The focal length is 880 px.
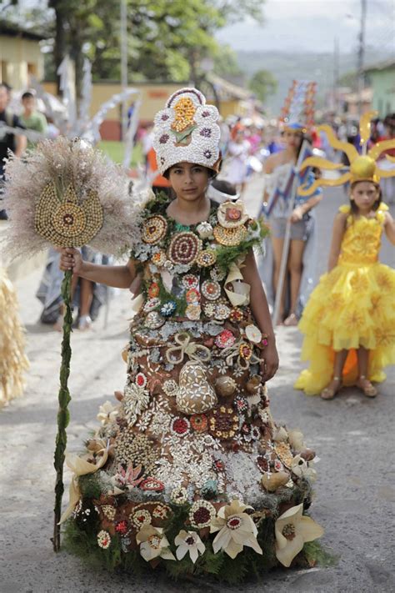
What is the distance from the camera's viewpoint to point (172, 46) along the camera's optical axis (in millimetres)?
46125

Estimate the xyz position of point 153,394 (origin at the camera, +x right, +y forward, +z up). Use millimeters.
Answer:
(-192, 3867, -430)

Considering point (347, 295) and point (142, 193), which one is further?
point (347, 295)

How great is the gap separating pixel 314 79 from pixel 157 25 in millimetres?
36303

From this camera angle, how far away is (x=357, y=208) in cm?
664

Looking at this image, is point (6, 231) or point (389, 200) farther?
point (389, 200)

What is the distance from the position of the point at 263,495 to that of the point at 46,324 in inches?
221

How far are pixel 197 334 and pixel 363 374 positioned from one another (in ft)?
10.3

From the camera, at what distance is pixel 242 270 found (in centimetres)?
400

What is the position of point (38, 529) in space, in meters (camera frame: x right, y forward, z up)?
(-0.78, 4.33, -1.14)

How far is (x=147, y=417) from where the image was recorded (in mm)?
3855

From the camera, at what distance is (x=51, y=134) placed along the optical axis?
15305 millimetres

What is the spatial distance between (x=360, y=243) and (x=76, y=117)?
3270 mm

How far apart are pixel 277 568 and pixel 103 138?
5327cm

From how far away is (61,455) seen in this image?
3.93m

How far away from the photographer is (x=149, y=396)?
387cm

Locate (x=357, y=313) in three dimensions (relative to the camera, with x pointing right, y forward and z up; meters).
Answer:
(1.17, 6.42, -0.12)

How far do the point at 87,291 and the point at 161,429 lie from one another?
5113 mm

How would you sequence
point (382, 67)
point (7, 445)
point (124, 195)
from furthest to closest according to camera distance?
point (382, 67) → point (7, 445) → point (124, 195)

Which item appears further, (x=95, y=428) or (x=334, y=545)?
(x=95, y=428)

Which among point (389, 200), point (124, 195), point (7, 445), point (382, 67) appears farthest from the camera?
point (382, 67)

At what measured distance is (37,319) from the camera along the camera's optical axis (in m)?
9.26

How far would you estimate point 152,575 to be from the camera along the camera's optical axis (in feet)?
12.5
